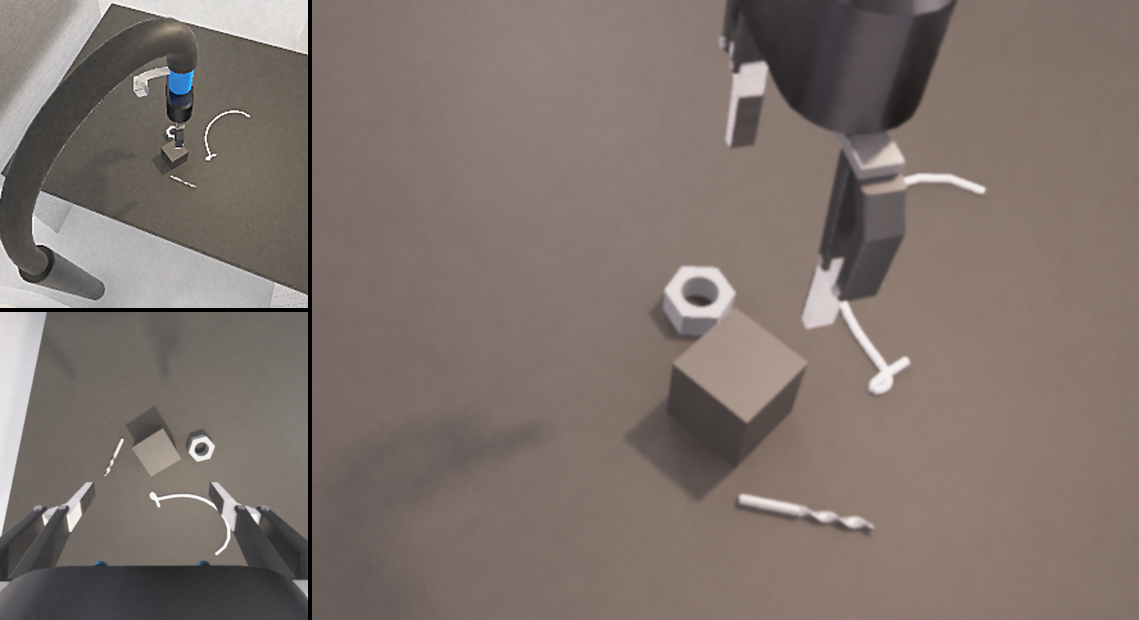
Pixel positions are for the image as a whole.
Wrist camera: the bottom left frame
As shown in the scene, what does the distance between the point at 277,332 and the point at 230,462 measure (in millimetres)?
209

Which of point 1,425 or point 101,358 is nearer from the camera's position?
point 101,358

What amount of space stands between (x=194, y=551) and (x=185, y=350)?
38.6cm

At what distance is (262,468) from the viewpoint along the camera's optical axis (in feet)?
1.160

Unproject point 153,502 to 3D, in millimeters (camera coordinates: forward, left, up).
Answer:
(373, 2, -71)

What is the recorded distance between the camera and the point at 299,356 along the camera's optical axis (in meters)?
0.295

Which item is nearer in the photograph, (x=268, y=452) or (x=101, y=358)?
(x=101, y=358)

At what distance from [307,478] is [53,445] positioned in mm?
473

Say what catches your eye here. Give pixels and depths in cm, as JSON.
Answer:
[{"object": "nut", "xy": [204, 453], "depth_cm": 33.1}, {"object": "cube", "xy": [156, 450], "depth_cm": 28.4}]

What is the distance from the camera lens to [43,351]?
11.31 inches

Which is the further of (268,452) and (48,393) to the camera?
(268,452)

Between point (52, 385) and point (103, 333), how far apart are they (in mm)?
113

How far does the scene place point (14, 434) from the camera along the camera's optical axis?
795mm

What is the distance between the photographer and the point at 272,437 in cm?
33.6

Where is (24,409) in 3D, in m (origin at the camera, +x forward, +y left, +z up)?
(0.790, 0.541, 0.237)

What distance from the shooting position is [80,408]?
1.032 feet

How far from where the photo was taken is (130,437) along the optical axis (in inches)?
13.04

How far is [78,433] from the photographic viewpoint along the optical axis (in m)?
0.328
